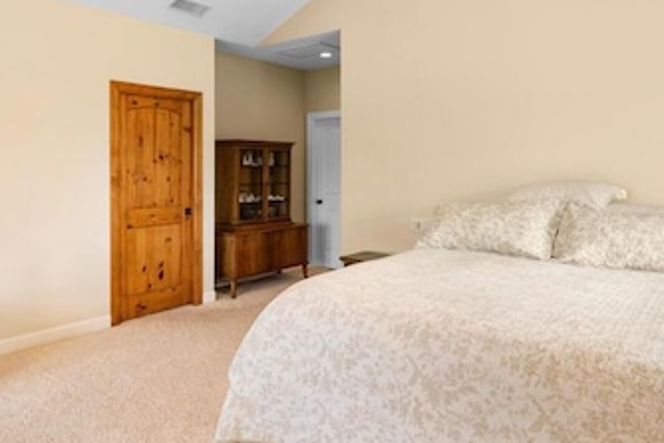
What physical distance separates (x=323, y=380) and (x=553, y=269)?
1.38 metres

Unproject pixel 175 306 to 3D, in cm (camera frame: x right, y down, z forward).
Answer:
(-139, 73, 474)

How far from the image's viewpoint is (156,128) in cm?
441

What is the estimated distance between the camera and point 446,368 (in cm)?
184

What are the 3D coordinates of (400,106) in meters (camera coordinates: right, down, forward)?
(0.53, -0.93, 4.22)

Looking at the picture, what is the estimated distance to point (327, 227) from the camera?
21.3 ft

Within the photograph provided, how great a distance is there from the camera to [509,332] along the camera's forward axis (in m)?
1.84

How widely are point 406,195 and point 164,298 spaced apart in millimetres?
2241

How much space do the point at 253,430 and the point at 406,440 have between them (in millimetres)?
686

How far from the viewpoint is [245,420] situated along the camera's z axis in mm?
2286

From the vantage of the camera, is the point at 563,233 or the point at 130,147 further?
the point at 130,147

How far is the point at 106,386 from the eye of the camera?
309 cm

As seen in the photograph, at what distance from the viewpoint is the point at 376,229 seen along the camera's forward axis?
444cm

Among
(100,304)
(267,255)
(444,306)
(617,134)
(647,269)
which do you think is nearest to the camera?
(444,306)

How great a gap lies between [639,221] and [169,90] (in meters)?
3.51

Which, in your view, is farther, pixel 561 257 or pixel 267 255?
pixel 267 255

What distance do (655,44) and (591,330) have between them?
2286 millimetres

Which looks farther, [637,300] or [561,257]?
[561,257]

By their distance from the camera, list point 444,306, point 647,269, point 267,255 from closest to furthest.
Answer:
1. point 444,306
2. point 647,269
3. point 267,255

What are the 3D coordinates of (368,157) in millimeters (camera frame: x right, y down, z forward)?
(291, -541, 4422)

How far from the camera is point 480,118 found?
12.7 feet

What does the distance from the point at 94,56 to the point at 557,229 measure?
134 inches

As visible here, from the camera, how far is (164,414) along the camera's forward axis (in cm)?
278
